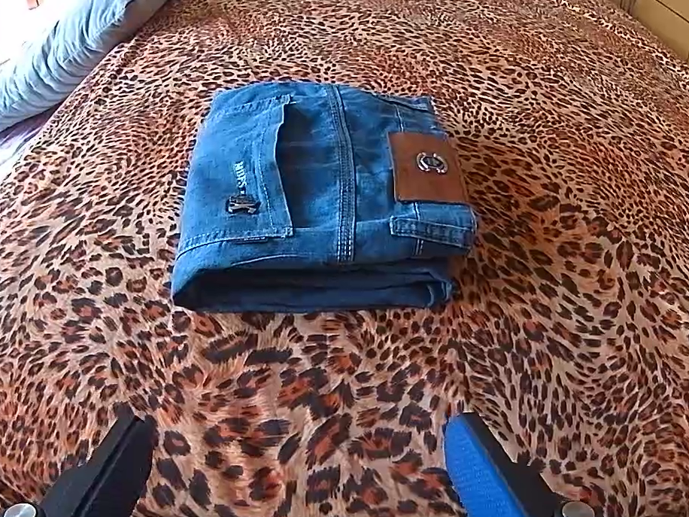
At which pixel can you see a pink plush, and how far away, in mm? pink plush not visible
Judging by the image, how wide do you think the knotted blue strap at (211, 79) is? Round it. no knotted blue strap in view
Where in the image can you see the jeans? (329, 196)
